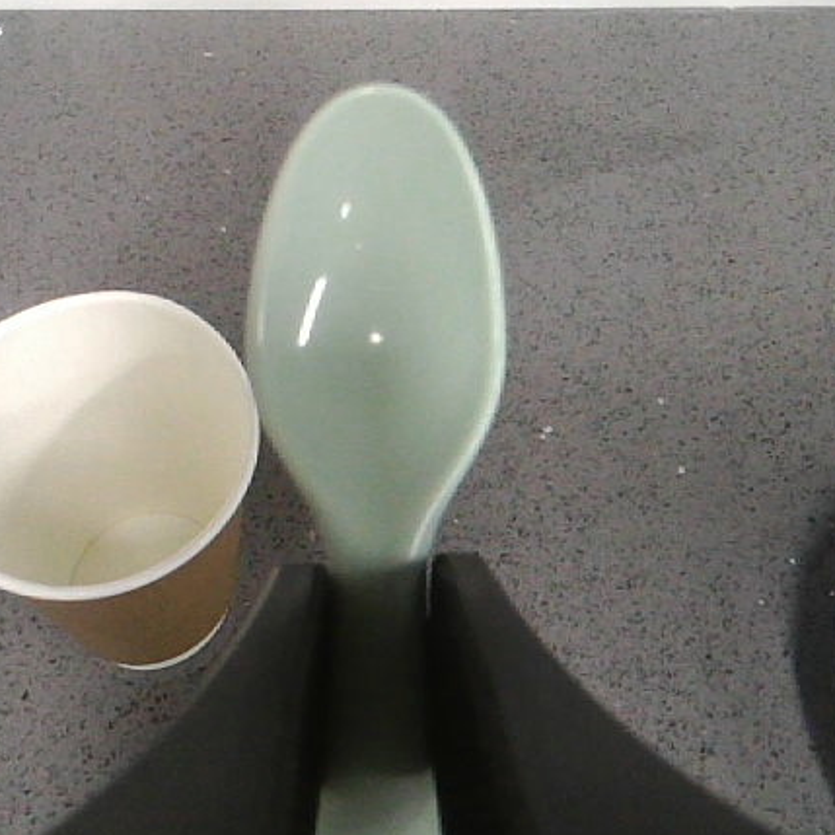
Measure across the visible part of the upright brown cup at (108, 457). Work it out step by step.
True size: about 8.6 cm
Opposite edges: (20, 594), (198, 318)
Apparent size = sqrt((198 - 20)^2 + (594 - 318)^2) = 328 px
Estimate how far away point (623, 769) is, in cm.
7.4
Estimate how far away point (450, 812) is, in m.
0.100
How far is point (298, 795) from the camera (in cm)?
7.3
